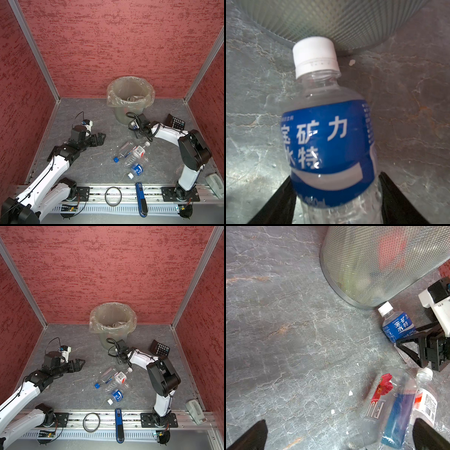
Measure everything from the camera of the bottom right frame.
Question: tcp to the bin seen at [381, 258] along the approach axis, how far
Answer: The bin seen at [381, 258]: 225 mm.

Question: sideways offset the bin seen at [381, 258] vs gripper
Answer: Probably 75 mm to the right.

